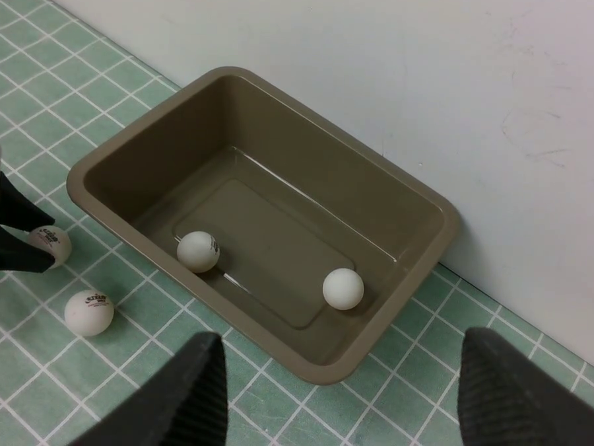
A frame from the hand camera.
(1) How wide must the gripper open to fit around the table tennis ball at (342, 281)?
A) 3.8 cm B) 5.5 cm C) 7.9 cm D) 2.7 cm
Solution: A)
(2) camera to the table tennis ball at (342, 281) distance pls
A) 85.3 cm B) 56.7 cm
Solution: B)
